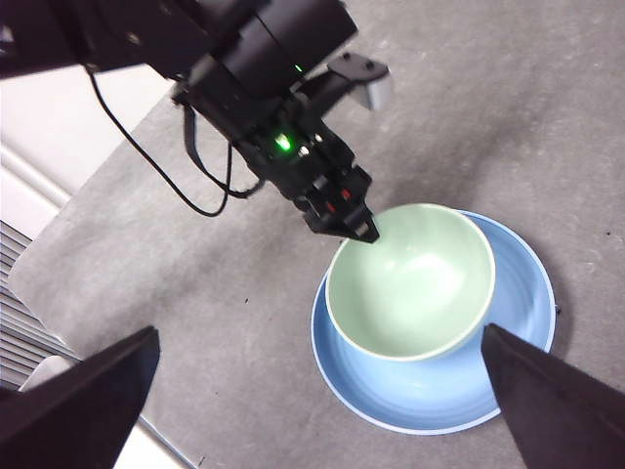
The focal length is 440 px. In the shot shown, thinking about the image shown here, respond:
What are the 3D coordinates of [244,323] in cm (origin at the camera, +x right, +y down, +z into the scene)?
(-7.9, 9.5, 46.1)

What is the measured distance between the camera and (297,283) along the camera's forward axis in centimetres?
46.2

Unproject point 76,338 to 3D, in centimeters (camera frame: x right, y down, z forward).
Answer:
(-30.7, 13.3, 55.8)

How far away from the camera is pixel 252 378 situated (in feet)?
1.380

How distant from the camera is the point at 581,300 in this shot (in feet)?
1.119

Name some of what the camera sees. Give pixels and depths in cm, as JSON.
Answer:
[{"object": "plate", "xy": [439, 396], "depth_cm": 33.9}]

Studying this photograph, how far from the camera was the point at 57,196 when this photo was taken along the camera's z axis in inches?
53.58

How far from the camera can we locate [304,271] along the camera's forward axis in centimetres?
46.7

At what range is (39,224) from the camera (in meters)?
1.356

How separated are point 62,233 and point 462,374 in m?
0.654

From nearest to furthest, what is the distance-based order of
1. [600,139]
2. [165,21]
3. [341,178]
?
[165,21] → [341,178] → [600,139]

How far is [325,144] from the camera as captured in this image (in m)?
0.310

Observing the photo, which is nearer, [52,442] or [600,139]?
[52,442]

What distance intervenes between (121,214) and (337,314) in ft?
1.514

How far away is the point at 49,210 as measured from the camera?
4.466 ft

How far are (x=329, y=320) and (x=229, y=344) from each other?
11.9 cm

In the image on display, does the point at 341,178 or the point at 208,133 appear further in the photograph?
the point at 208,133

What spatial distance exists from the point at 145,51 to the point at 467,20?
0.488 m
